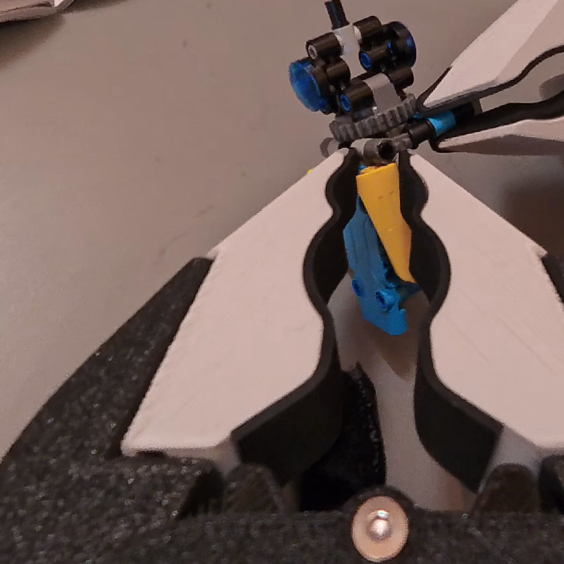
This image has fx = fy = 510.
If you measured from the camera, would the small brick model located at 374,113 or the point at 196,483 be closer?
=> point at 196,483
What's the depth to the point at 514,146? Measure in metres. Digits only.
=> 0.140
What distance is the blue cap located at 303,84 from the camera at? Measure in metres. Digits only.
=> 0.143
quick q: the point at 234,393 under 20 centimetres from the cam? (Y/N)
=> Y
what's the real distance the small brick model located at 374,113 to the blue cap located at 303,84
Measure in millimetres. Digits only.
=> 23
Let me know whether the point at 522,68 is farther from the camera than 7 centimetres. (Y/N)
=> Y
